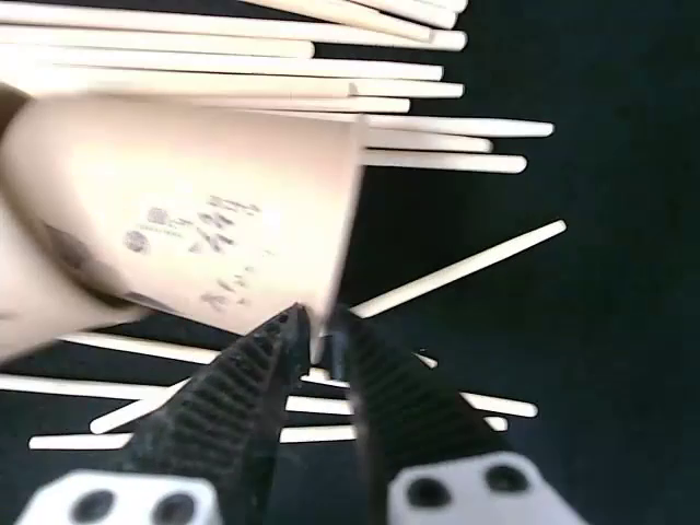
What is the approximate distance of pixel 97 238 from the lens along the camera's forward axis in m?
0.145

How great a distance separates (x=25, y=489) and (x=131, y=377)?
0.067 meters

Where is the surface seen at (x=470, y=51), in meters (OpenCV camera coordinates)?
(0.044, -0.070, 0.171)

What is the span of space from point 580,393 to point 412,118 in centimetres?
13.4

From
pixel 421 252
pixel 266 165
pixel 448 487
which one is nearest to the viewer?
pixel 448 487

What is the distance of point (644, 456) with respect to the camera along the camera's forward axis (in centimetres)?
21.8

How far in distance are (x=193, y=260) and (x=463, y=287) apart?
0.103 metres

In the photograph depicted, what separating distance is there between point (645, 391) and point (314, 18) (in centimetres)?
19.8

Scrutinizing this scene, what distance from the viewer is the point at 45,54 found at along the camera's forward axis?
0.161 meters

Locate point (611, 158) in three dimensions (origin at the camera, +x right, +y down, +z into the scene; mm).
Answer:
(99, -36, 184)

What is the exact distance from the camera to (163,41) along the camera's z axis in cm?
16.3

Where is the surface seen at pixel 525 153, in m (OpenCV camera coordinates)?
(0.066, -0.037, 0.181)

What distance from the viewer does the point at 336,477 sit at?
0.210 metres

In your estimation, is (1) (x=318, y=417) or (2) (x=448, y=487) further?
(1) (x=318, y=417)

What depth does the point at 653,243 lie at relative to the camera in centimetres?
19.4

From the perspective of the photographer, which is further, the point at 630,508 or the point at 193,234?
the point at 630,508

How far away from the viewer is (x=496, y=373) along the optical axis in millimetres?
204

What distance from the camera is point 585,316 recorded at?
7.87 inches

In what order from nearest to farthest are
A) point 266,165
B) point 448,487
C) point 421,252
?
point 448,487
point 266,165
point 421,252

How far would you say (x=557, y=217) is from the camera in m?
0.188

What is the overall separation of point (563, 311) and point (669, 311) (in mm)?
44

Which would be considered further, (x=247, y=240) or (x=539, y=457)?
(x=539, y=457)

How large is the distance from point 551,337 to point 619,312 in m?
0.029
